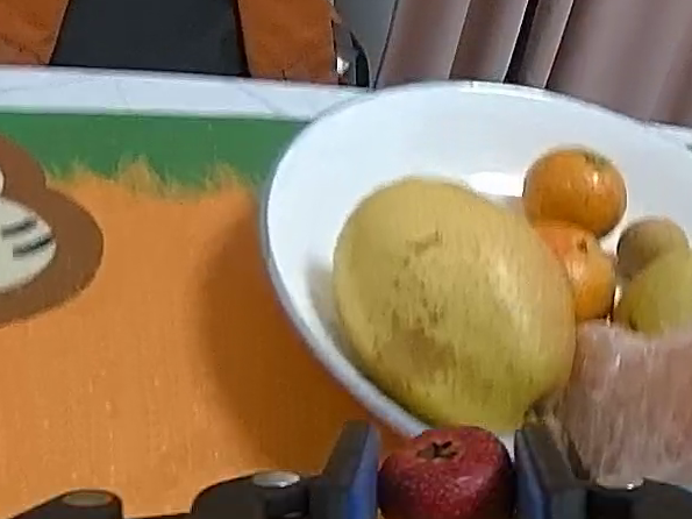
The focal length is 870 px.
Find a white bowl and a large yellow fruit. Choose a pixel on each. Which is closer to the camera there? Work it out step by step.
White bowl: at (482, 136), depth ≈ 33.9 cm
Large yellow fruit: at (456, 308), depth ≈ 21.5 cm
Comparison: 21.5 < 33.9
Closer: large yellow fruit
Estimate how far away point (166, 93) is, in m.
0.364
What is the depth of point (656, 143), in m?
0.350
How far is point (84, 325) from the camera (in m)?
0.251
